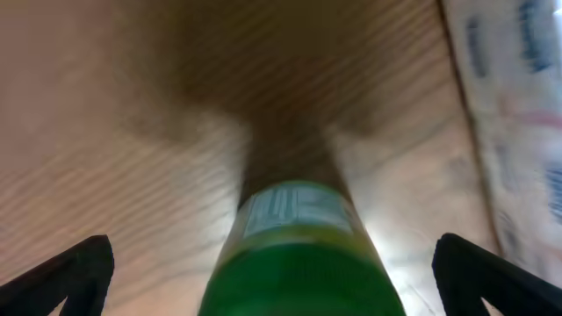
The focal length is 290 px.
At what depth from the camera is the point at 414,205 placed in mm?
146

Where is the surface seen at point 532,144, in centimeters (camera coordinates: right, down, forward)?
(8.9, -0.4, 9.9)

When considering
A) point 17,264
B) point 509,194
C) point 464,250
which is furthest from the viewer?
point 17,264

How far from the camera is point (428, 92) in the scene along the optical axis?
0.13m

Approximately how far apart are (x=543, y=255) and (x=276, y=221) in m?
0.11

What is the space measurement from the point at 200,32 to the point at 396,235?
14.1cm

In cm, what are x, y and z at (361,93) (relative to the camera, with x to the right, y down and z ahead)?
(3.9, -3.0, 13.3)

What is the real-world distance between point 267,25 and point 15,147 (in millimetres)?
148

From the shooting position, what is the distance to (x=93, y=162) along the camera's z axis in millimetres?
150

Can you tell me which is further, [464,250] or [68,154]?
[68,154]

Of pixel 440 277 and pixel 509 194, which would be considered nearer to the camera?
pixel 440 277

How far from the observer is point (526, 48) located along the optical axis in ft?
0.29

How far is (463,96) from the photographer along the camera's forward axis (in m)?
0.13

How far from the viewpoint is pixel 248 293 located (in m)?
0.07

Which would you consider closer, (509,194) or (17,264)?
(509,194)

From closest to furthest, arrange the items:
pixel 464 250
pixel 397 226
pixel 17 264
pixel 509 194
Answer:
pixel 464 250 → pixel 509 194 → pixel 397 226 → pixel 17 264

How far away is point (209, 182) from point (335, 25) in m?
0.10

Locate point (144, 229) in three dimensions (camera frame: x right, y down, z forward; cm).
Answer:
(-7.5, 4.1, 15.8)

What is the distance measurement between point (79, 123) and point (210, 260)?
0.328 ft

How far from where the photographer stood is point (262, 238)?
0.302ft

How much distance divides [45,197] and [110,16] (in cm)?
10.5

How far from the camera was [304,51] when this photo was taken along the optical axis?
0.13 meters

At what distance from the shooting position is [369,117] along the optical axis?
136mm
